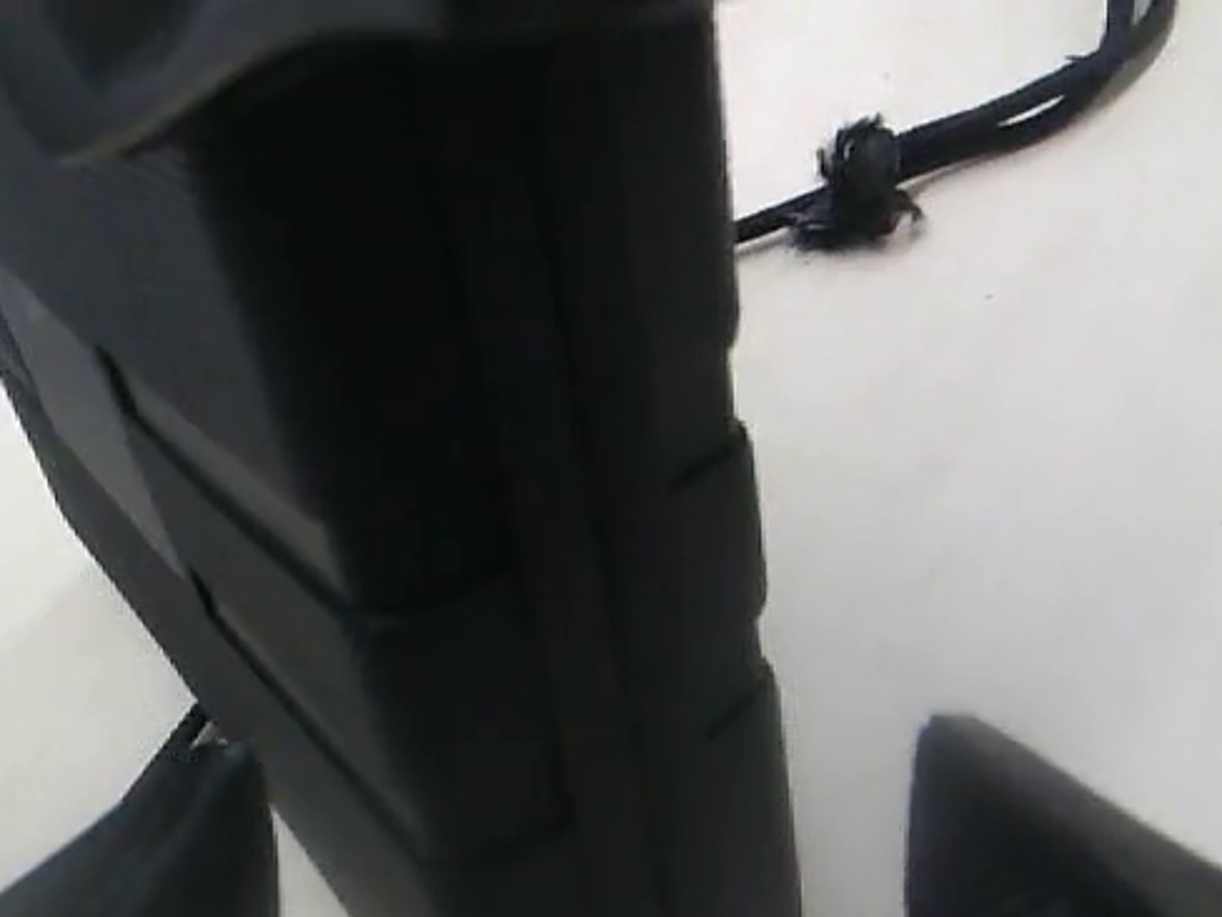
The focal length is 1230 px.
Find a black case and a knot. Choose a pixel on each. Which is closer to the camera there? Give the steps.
Black case: pixel (359, 319), depth ~ 11.1 cm
Knot: pixel (865, 201), depth ~ 32.7 cm
Comparison: 11.1 < 32.7
Closer to the camera: black case
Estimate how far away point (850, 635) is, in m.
0.256
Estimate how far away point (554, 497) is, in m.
0.129
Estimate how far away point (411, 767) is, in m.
0.136
